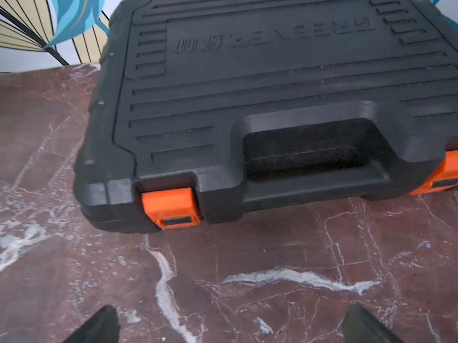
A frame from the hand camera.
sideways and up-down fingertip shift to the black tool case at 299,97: Right: 56 millimeters / up: 60 millimeters.
